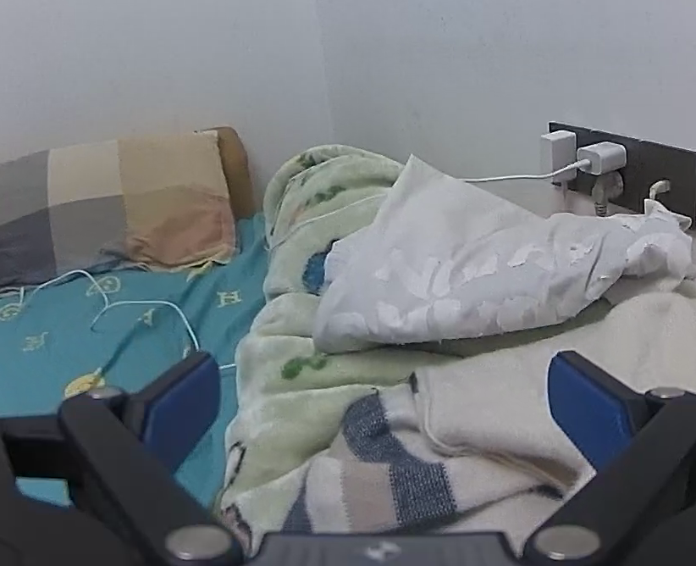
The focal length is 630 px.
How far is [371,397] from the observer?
43.4 centimetres

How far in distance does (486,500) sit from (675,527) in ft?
0.85

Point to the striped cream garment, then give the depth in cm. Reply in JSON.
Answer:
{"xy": [511, 415], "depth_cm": 33.6}

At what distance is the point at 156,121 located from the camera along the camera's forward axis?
4.975ft

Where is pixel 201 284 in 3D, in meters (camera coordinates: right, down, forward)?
(-0.267, 0.005, 1.126)

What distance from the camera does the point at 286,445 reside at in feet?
1.46

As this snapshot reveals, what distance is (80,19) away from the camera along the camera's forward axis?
1.37 meters

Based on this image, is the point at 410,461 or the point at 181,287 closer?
the point at 410,461

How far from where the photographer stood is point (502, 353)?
39.5 cm

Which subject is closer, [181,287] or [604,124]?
[604,124]

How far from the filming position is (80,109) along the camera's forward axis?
4.744 feet

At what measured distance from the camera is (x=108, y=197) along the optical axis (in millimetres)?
1308

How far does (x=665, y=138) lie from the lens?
0.61m

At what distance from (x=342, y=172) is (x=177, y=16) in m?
0.96

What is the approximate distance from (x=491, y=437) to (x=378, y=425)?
78mm

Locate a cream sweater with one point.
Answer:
[694,383]

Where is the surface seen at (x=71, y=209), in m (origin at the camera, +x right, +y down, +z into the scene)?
(-0.607, -0.147, 1.280)

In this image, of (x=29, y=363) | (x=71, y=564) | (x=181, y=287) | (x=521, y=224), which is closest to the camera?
(x=71, y=564)

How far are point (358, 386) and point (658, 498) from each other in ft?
1.30
